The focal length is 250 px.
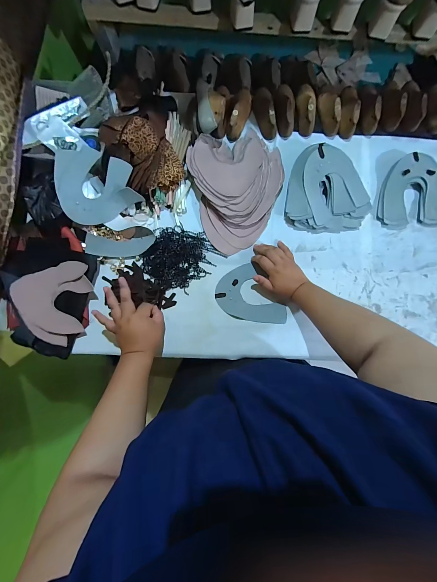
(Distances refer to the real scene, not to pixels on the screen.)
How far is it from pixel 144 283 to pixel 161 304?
64 millimetres

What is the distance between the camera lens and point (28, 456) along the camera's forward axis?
0.793 meters

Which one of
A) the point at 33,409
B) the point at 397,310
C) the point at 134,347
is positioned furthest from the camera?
the point at 33,409

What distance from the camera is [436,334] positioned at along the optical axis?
603 mm

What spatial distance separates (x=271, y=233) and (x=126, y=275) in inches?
14.46

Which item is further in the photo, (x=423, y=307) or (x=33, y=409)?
(x=33, y=409)

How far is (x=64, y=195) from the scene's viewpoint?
55.9 cm

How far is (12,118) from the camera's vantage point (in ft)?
1.803

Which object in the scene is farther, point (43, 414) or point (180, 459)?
point (43, 414)

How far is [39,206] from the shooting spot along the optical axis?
565 millimetres

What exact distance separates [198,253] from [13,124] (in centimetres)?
48.9

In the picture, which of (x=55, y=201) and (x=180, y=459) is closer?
(x=180, y=459)

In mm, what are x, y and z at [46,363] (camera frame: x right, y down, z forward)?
(-566, 239, 831)

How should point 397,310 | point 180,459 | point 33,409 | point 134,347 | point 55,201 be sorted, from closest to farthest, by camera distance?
point 180,459 < point 134,347 < point 55,201 < point 397,310 < point 33,409

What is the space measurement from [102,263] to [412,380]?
63.8cm

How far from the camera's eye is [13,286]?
564mm

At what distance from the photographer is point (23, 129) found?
582 millimetres

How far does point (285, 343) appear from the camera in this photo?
0.598 m

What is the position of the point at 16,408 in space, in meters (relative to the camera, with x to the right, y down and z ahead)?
(-0.610, 0.356, 0.764)

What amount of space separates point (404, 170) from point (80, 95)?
2.658 ft

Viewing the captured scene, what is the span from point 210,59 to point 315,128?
0.380m

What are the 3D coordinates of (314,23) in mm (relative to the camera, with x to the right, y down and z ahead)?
(220, -613, 579)

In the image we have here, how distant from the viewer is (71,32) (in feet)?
2.829
